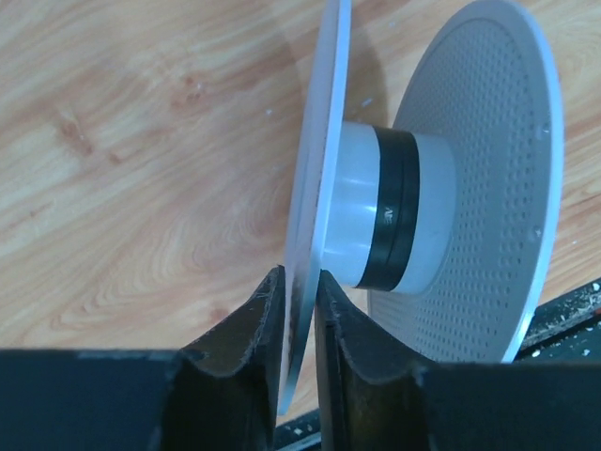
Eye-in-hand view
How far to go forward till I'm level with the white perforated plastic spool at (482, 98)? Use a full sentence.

Depth-wise, along the approach, the white perforated plastic spool at (482, 98) lies in front of the fingers by 5.9 cm.

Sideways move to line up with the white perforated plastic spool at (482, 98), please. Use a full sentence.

Centering the tool tip on the white perforated plastic spool at (482, 98) calls for a sideways translation of 7.1 cm to the right.

